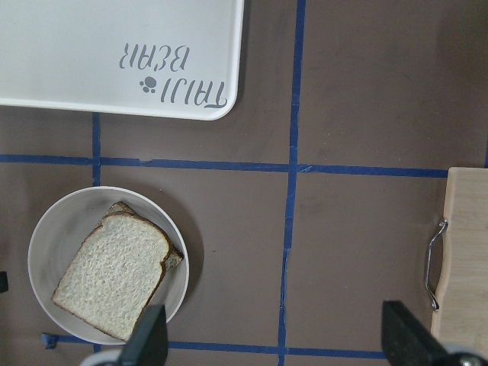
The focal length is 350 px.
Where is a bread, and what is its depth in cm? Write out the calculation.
Pixel: (112, 277)
Endpoints: (87, 322), (146, 219)
Span in pixels = sqrt((146 - 87)^2 + (322 - 219)^2) = 119 px
True span ≈ 15.7 cm
Distance from the camera = focal length * true span / span in pixels = 350 * 15.7 / 119 = 46.2 cm
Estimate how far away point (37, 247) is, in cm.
45.4
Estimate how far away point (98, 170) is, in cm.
45.3
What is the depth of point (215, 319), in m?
0.47
